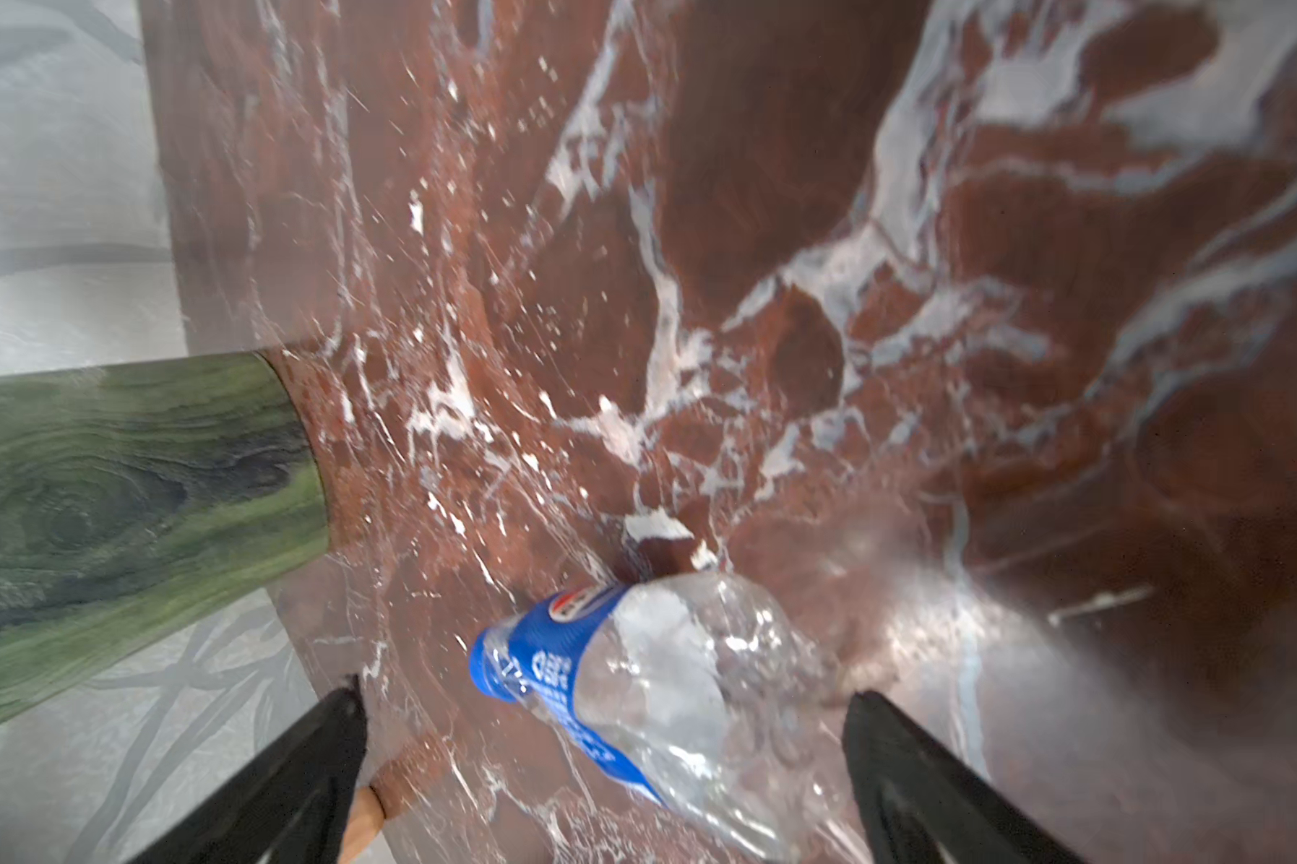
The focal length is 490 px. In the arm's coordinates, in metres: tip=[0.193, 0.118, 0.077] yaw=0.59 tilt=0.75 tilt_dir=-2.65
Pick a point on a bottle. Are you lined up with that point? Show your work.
Bottle: pixel (675, 675)
Going straight down, the gripper lands at: (754, 547)
Gap right in the picture: about -0.002 m
Gap up in the picture: about -0.019 m
Picture right, in the arm's axes = (cos(yaw), sin(yaw)) = (cos(0.59), sin(0.59)) = (0.831, 0.556)
Picture up, in the arm's axes = (-sin(yaw), cos(yaw)) = (-0.556, 0.831)
Move = gap right * picture right + gap up * picture up = -0.002 * (0.831, 0.556) + (-0.019) * (-0.556, 0.831) = (0.009, -0.017) m
Target = tip + move = (0.193, 0.118) + (0.009, -0.017) = (0.202, 0.101) m
Distance to move = sqrt(0.009^2 + (-0.017)^2) = 0.019 m
Lined up (within 0.02 m)? 0.019 < 0.02, so yes
